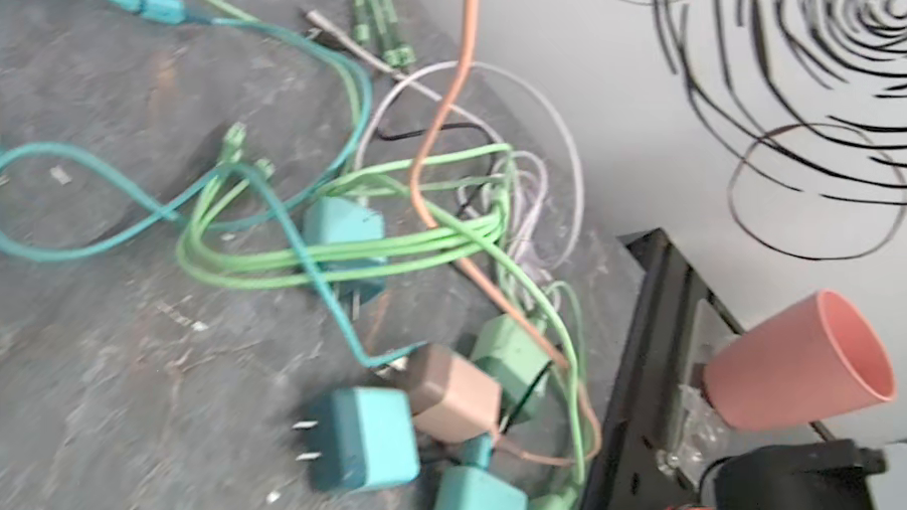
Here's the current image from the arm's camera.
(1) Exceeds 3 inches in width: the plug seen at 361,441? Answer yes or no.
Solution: no
